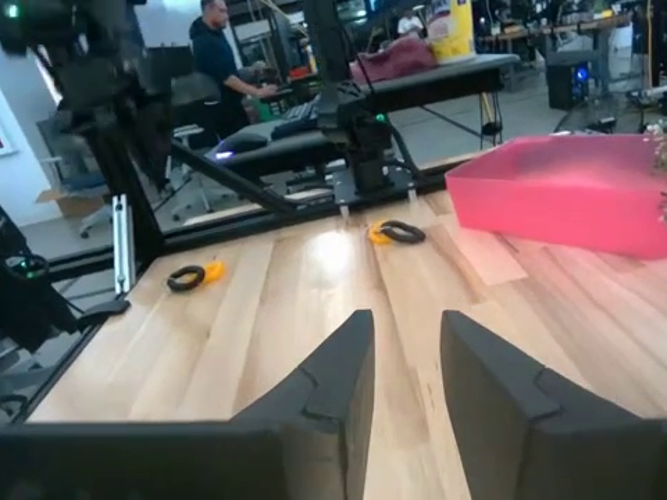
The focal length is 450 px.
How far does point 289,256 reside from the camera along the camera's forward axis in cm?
60.3

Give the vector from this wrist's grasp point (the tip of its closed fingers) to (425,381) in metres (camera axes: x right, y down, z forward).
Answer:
(0.049, 0.076, 0.215)

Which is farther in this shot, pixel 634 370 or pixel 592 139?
pixel 592 139

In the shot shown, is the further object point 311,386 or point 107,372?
point 107,372

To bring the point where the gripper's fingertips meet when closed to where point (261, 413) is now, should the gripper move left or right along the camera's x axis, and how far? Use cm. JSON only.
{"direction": "left", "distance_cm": 2.8}

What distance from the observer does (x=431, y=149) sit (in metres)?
3.846

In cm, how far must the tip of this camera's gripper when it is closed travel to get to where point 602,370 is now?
24.8

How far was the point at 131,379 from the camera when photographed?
1.391 feet

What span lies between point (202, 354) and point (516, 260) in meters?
0.321

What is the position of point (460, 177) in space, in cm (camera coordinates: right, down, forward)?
(15.9, -9.0, 55.0)

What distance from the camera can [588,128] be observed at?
2.489 meters

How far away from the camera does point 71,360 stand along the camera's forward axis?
0.487 meters

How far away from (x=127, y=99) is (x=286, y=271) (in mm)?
258

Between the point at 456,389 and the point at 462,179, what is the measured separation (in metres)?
0.457

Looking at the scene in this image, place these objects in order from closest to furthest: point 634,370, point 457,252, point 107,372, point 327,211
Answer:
point 634,370
point 107,372
point 457,252
point 327,211

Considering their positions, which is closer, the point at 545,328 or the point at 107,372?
the point at 545,328

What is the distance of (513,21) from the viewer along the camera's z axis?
5685 mm

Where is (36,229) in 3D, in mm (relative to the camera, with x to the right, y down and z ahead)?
(-2943, -200, 4695)

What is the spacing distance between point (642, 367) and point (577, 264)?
0.489ft

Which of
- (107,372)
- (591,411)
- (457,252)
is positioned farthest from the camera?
(457,252)

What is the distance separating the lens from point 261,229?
2.350ft

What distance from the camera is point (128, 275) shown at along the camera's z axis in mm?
642

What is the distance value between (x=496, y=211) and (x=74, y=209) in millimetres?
4972

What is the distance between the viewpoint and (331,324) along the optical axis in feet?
1.397

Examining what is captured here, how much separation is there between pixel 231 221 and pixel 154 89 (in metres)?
0.282

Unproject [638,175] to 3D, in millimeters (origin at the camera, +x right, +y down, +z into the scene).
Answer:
(376, -92, 526)

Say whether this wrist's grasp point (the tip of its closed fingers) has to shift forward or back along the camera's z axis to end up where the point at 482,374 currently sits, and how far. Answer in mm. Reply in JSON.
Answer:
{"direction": "back", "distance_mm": 32}
